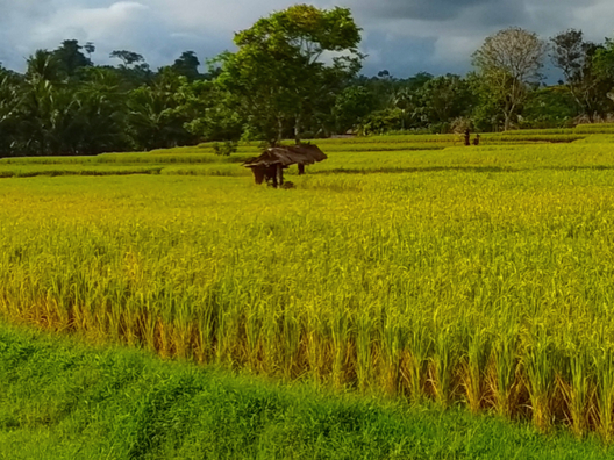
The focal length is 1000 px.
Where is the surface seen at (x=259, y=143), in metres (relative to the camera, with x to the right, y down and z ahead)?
(-2.12, -4.08, 47.23)

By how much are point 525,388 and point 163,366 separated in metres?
3.03

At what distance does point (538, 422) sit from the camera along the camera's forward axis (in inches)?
238

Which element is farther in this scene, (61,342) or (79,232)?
(79,232)

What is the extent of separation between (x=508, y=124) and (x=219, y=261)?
200ft

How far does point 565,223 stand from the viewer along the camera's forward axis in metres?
13.6

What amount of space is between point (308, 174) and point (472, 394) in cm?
2426

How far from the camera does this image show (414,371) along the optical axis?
683 centimetres

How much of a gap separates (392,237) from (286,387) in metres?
5.31

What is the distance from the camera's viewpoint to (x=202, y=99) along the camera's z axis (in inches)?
1790

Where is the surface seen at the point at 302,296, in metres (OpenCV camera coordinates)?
(-0.01, 0.55, 8.62)

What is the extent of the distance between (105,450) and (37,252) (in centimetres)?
568

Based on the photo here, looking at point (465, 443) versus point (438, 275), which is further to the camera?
point (438, 275)

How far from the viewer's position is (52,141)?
193 feet

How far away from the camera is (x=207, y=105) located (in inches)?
1863

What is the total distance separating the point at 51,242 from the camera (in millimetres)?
13272

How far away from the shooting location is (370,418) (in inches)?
253

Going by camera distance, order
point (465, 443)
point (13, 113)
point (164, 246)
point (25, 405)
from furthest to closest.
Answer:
point (13, 113) > point (164, 246) > point (25, 405) > point (465, 443)

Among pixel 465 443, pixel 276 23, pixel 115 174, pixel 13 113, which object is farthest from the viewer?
pixel 13 113

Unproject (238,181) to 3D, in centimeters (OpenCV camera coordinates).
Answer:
(-191, -143, 2953)

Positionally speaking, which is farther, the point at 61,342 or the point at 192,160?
the point at 192,160

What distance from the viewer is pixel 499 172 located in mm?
27365

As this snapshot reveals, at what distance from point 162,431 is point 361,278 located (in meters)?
2.67
